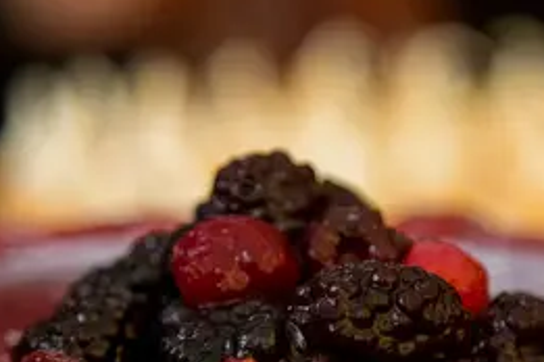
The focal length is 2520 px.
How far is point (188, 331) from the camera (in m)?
0.329
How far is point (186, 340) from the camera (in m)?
0.328
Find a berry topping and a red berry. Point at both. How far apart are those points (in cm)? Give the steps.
Berry topping: pixel (303, 344), depth ≈ 31.4 cm
Red berry: pixel (232, 261), depth ≈ 33.3 cm
Offset across the image ≈ 1.4 cm
Depth offset = 33.3 - 31.4 = 1.9 cm
Total distance = √(offset across the image² + depth offset²) = √(1.4² + 1.9²) = 2.4 cm
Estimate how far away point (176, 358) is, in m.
0.329
